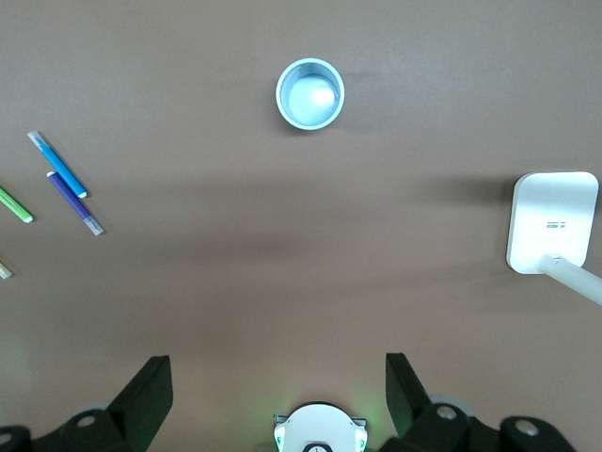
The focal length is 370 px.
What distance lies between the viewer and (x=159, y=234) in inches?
25.59

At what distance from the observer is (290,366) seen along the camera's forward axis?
70.8 centimetres

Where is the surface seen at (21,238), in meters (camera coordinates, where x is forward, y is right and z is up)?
(0.671, -0.526, -0.021)

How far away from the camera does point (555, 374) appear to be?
2.195 feet

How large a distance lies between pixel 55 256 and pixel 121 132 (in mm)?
277

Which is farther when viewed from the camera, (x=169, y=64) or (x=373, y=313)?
(x=373, y=313)

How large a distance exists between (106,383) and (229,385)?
0.262 meters

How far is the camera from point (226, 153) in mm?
602

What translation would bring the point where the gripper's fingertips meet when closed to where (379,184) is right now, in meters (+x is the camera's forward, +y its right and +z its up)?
(0.433, 0.136, 0.131)

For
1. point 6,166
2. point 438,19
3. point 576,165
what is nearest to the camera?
point 438,19

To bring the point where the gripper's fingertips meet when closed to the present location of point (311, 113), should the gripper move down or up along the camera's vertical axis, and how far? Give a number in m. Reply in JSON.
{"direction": "up", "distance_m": 0.238}

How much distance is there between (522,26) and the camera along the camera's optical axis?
0.518m

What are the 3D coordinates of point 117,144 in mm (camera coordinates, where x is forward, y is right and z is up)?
(610, -314, 140)

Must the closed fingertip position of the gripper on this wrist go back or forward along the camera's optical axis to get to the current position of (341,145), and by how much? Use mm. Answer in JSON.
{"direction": "forward", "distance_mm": 420}

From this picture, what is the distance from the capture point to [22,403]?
0.787 m

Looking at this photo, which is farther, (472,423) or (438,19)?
(438,19)

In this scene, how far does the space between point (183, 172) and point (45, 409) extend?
0.630 metres

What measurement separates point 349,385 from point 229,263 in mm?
335

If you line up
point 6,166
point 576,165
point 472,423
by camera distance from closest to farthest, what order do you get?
1. point 472,423
2. point 576,165
3. point 6,166

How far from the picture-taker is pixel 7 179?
0.640 meters

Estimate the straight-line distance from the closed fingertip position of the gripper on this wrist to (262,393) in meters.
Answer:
0.634

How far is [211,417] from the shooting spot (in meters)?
0.759

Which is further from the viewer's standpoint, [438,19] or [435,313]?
[435,313]

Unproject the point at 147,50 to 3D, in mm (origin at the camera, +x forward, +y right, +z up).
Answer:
(565, -244, 277)

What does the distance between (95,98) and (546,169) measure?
73.3 cm

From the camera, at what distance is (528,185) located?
56.7 centimetres

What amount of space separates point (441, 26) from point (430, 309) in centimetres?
45.8
